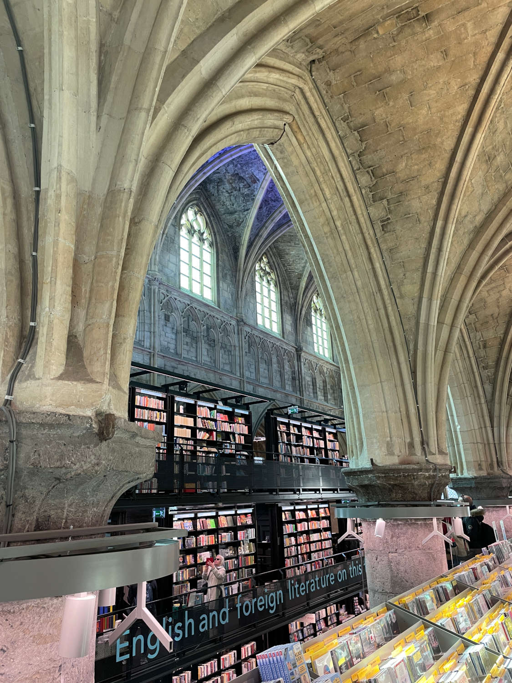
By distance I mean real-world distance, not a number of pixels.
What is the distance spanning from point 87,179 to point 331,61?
4.67m

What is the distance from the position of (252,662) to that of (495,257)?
8365mm

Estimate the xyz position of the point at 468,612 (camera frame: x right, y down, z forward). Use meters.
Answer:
(1.76, 2.25, 4.08)

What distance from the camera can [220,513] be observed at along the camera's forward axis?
991cm

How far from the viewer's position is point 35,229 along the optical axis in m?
2.59

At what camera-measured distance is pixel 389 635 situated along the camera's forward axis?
3617mm

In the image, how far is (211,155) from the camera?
14.6ft

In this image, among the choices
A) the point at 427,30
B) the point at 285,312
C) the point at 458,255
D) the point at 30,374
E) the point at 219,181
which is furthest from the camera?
the point at 285,312

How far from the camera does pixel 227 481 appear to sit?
909 centimetres

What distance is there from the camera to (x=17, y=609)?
2.11m

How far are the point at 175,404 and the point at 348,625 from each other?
723 centimetres

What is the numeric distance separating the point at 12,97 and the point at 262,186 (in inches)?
547

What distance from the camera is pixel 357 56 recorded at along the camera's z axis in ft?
20.1

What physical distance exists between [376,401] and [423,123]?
12.4ft

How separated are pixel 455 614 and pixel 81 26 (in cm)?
477

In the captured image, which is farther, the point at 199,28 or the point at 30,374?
the point at 199,28

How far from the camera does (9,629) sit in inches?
81.9

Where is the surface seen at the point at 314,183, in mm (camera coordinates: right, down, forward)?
(776, -2102, 6543)

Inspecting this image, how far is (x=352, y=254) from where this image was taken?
676cm

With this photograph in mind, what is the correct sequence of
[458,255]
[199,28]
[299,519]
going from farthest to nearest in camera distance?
[299,519] → [458,255] → [199,28]

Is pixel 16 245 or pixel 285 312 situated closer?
pixel 16 245

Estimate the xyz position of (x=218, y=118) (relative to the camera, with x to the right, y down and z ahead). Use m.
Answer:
(-0.34, -2.06, 4.54)
